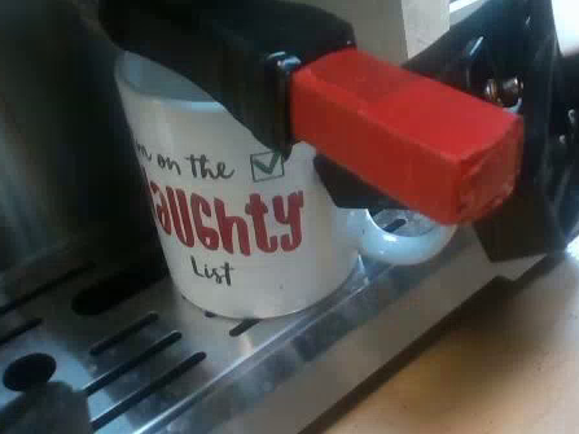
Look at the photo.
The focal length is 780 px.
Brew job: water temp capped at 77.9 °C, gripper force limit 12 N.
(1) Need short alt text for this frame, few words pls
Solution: White mug on a metal drip tray
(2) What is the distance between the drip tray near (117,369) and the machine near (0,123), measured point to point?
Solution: About 0.106 m
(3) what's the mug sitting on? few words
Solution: A slotted metal grate
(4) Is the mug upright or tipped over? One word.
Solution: Upright
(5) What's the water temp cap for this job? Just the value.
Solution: 77.9 °C
